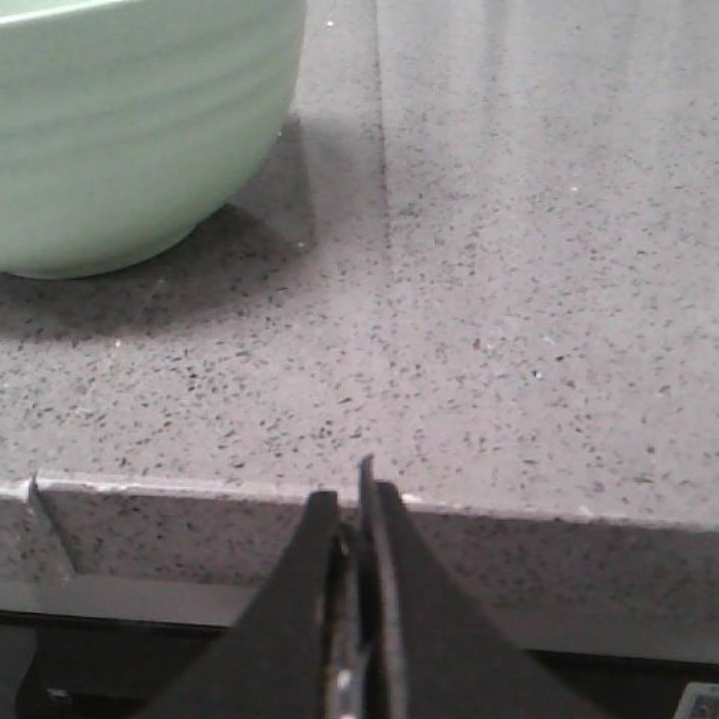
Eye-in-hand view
wrist camera vertical offset from the gripper axis to the bowl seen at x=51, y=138
a) down by 5.3 centimetres
b) up by 5.3 centimetres
b
How far in the gripper's pointing direction does the bowl lie beyond the fingertips?
a) 5.0 centimetres
b) 2.5 centimetres
c) 10.0 centimetres
d) 19.9 centimetres
c
how much left or right till im lined up with the bowl
a) left by 7.9 centimetres
b) right by 7.9 centimetres
a
